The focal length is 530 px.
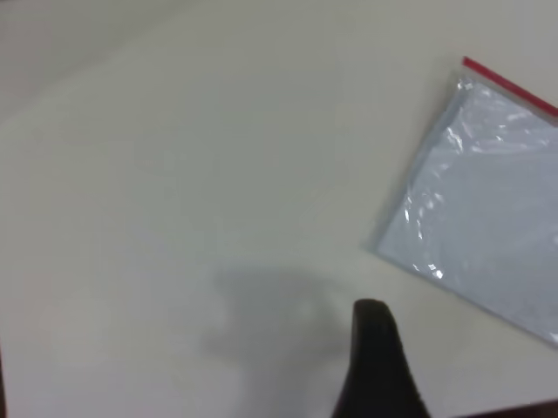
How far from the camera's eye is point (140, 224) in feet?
2.000

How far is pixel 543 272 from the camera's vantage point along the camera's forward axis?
1.903 ft

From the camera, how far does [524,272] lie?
58.1 cm

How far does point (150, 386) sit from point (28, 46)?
1.384 feet

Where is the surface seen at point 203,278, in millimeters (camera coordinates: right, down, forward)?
(-91, 71, 600)

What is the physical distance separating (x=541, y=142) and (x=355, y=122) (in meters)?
0.203

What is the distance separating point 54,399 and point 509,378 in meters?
0.493

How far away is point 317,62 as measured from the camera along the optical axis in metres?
0.621

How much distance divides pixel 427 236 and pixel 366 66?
0.207 metres

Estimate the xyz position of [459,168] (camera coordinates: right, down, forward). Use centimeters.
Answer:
(19.1, -5.2, 59.1)

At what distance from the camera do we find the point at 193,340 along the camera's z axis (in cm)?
59.3

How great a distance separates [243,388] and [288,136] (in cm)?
28.6

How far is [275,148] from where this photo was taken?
0.612 meters

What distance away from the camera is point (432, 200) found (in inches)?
23.28

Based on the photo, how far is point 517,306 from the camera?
1.902 ft

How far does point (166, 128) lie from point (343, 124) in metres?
0.204

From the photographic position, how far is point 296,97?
618 mm

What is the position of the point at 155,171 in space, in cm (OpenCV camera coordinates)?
(-14.9, -5.0, 61.6)
